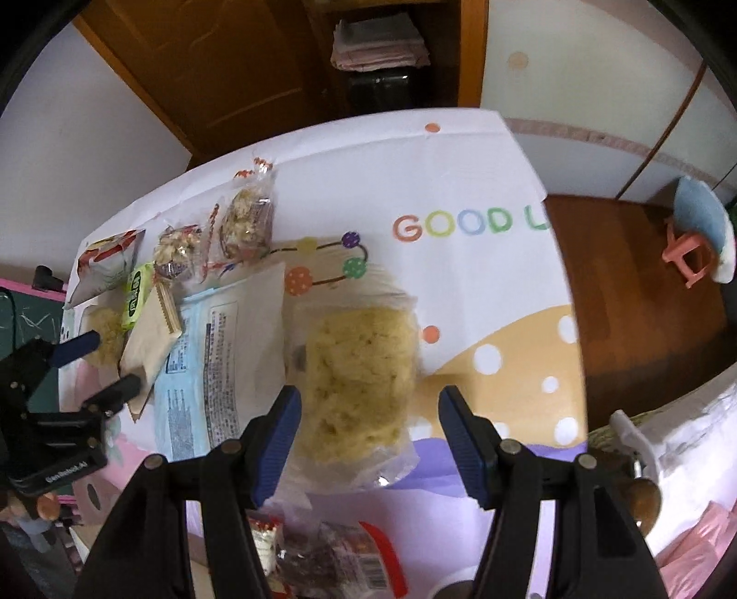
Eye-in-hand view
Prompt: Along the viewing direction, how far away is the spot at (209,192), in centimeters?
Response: Approx. 22.5 cm.

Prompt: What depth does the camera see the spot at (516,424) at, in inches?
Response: Approx. 5.5 in.

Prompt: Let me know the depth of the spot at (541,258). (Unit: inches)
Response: Approx. 6.2 in.

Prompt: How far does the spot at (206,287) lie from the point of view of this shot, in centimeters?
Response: Approx. 17.7 cm.

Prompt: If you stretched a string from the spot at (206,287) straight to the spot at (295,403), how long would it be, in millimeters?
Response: Approx. 125 mm.

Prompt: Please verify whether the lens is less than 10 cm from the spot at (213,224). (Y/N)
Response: N.

